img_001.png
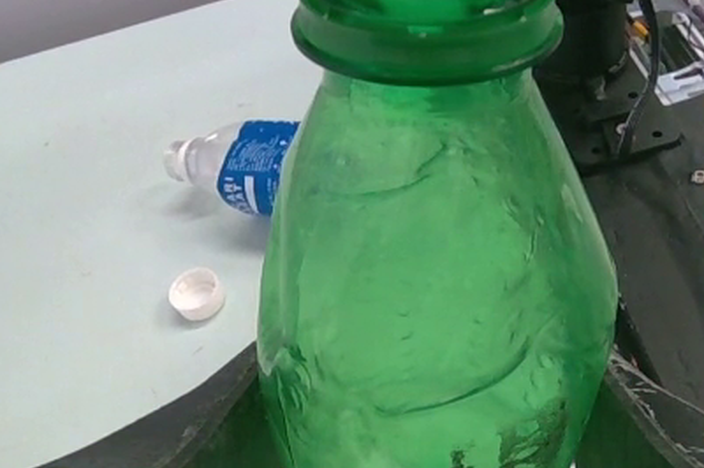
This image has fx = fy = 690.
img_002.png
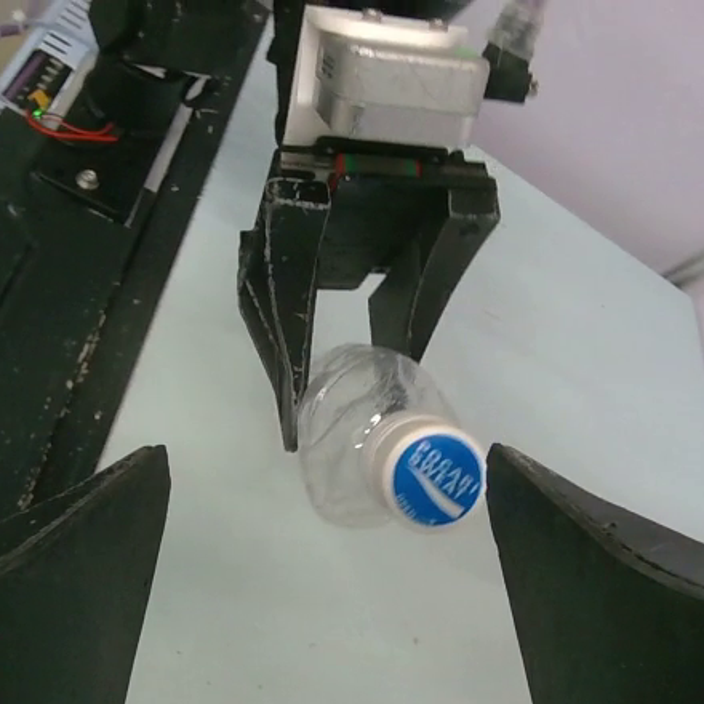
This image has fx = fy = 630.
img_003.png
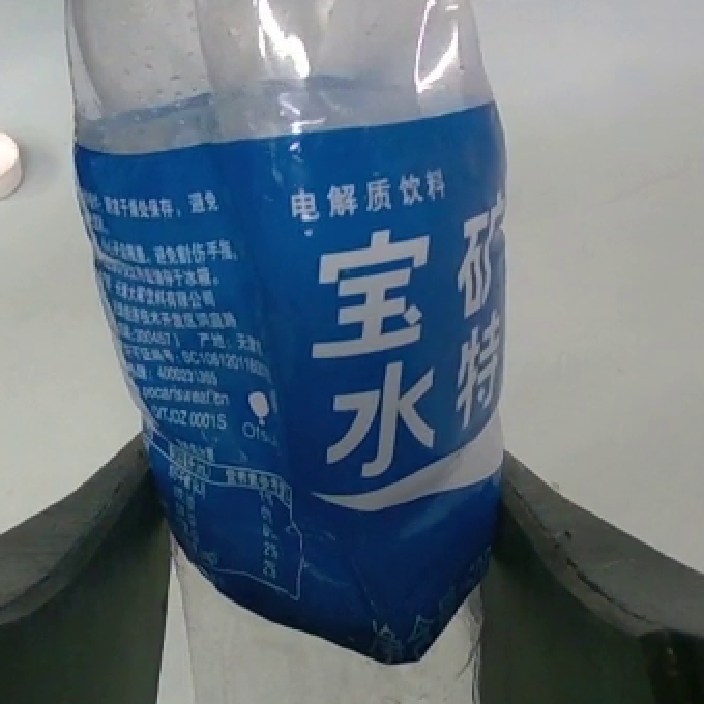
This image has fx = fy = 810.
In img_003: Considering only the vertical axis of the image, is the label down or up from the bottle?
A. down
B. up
A

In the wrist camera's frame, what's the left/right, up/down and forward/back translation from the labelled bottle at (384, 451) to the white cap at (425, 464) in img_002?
Right 1.0 cm, then down 0.3 cm, then back 0.6 cm

